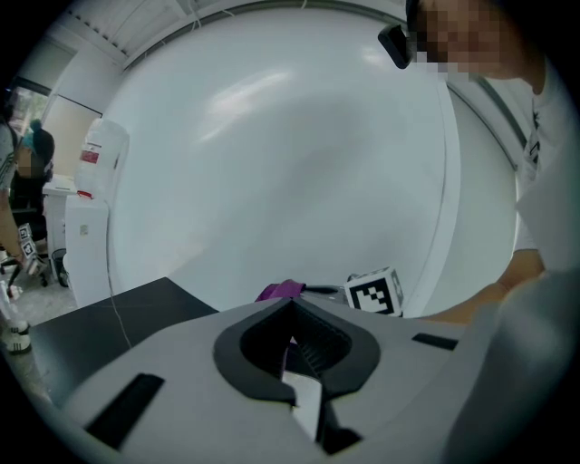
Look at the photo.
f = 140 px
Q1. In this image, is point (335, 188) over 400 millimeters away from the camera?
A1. No.

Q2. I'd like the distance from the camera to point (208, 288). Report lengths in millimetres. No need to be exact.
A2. Approx. 397 millimeters.

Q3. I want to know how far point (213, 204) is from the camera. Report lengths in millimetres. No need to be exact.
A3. Approx. 375 millimeters.

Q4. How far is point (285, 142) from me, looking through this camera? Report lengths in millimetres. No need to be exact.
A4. Approx. 339 millimeters.

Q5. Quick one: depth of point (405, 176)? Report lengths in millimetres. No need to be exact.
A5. Approx. 307 millimeters.

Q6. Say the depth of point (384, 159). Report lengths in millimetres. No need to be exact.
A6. Approx. 312 millimeters.

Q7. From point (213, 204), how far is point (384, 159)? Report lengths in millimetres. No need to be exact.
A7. Approx. 512 millimeters.

